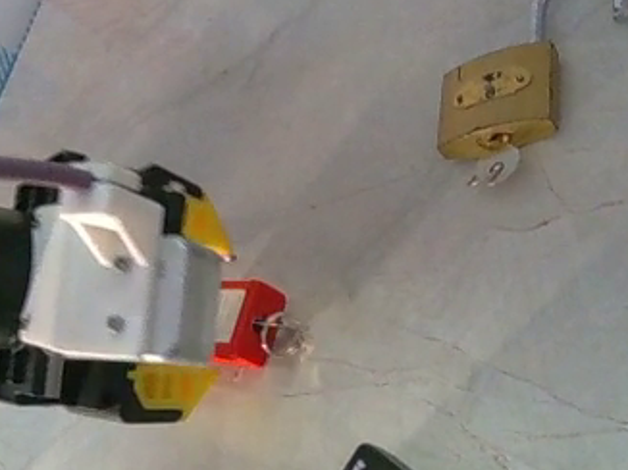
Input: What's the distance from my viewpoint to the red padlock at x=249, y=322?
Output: About 35.0 centimeters.
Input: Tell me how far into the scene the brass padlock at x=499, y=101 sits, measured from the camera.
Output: About 31.8 centimeters.
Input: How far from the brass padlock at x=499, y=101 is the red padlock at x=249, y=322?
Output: About 14.4 centimeters.
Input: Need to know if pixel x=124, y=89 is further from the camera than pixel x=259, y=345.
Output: Yes.
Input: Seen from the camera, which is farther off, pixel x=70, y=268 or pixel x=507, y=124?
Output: Pixel x=507, y=124.
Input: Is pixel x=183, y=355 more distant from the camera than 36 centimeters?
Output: No.
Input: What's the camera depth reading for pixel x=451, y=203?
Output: About 33.0 centimeters.
